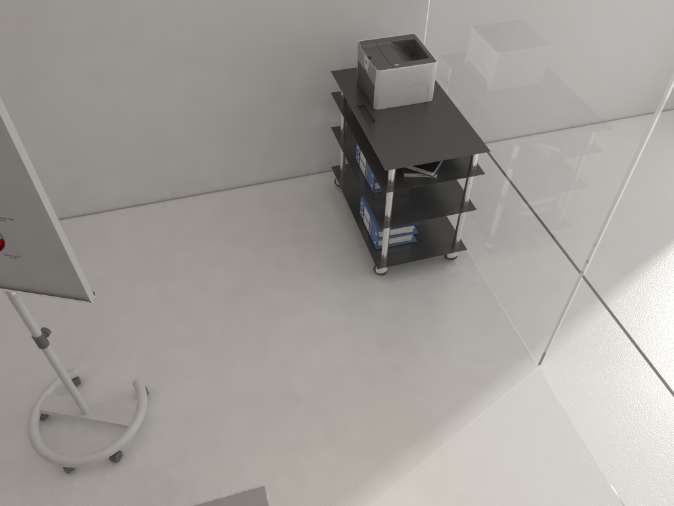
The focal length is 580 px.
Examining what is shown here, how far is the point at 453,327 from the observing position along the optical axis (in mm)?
3255

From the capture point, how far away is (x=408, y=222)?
318 centimetres

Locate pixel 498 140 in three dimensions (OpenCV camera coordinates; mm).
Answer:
(833, -578, 3008)

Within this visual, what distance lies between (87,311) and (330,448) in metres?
1.60

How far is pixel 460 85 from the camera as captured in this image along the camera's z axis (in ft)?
10.8

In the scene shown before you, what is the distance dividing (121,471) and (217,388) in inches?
22.7

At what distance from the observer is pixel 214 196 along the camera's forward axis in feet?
13.1

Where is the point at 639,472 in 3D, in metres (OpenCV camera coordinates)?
(1.26, 0.91, 2.43)

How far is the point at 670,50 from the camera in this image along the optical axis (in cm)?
185

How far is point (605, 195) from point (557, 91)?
50 centimetres

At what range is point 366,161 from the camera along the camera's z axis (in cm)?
334

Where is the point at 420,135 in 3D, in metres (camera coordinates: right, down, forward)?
(0.44, -0.61, 3.05)

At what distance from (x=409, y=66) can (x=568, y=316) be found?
58.9 inches

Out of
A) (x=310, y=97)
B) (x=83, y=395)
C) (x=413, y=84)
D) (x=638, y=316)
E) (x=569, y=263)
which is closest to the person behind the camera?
(x=638, y=316)

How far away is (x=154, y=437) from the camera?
2806mm

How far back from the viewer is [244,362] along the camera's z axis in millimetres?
3094

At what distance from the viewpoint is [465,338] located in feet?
10.5

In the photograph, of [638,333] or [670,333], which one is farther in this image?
[638,333]

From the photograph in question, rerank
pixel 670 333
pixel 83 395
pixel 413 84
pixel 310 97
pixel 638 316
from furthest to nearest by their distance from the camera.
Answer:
pixel 310 97 > pixel 413 84 > pixel 83 395 > pixel 638 316 > pixel 670 333

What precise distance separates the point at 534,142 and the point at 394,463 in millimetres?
1622

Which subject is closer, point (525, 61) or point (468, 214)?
point (525, 61)

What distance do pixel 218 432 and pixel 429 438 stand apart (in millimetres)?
1019

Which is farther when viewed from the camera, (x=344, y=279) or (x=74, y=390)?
(x=344, y=279)
